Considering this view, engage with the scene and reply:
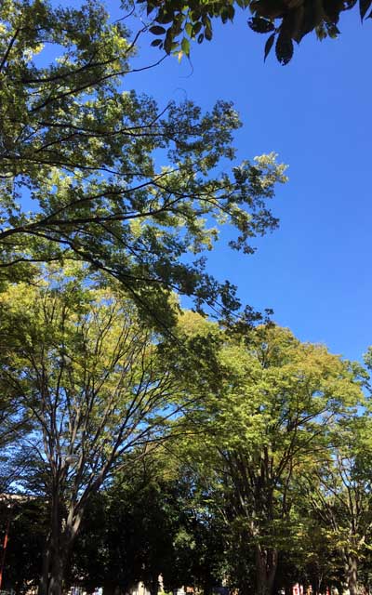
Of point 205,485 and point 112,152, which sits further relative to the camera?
point 205,485

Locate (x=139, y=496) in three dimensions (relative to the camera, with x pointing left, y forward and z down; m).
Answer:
(2.41, 24.06, 10.22)

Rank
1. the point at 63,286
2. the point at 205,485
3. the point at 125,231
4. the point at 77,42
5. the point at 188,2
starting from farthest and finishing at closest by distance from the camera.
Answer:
1. the point at 205,485
2. the point at 63,286
3. the point at 125,231
4. the point at 77,42
5. the point at 188,2

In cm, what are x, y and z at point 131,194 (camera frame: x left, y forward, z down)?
(84, 727, -159)

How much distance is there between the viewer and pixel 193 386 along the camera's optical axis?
1137 centimetres

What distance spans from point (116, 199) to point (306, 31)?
227 inches

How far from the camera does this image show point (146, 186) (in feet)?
25.0

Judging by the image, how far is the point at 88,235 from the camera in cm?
754

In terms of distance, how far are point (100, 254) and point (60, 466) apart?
852 cm

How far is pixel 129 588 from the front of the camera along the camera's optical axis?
24094mm

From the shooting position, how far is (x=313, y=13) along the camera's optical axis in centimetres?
157

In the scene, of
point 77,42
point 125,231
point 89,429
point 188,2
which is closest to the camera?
point 188,2

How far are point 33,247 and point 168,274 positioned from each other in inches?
121

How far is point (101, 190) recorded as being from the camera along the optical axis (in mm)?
7852

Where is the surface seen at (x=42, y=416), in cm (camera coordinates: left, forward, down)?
(405, 1323, 334)

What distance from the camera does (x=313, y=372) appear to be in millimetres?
16203

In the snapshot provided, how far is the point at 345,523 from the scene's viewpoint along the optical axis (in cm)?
2452

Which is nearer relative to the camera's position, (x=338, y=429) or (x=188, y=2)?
(x=188, y=2)

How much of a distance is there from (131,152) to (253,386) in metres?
9.73

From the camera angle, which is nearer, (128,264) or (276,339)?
(128,264)

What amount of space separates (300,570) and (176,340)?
27.9 metres

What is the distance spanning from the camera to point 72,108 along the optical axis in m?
6.46

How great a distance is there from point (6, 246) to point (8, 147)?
3553mm
